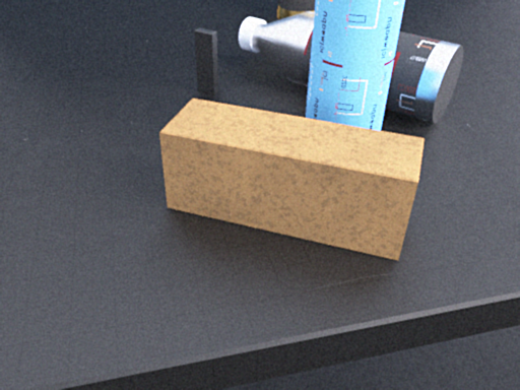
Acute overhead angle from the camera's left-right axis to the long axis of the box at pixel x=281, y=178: 18°
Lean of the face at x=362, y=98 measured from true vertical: 0°
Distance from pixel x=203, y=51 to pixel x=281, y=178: 0.197 metres
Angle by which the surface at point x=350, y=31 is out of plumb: 0°
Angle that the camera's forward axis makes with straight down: 53°
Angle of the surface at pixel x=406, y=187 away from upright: 0°
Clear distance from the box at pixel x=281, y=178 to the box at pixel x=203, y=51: 0.118 metres
